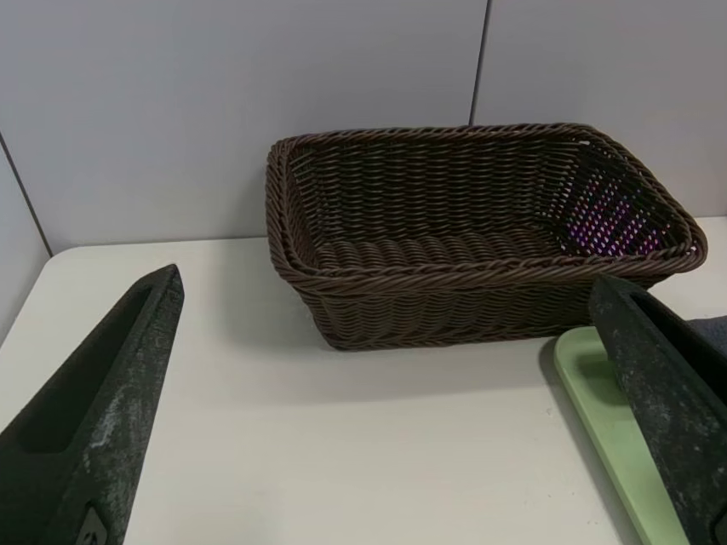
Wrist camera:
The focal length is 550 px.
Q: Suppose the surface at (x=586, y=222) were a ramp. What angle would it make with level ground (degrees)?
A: 75°
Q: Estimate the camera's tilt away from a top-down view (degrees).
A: 52°
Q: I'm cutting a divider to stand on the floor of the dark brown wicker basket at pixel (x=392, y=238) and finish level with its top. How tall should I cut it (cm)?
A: 9.1 centimetres
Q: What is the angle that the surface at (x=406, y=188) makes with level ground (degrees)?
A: 81°
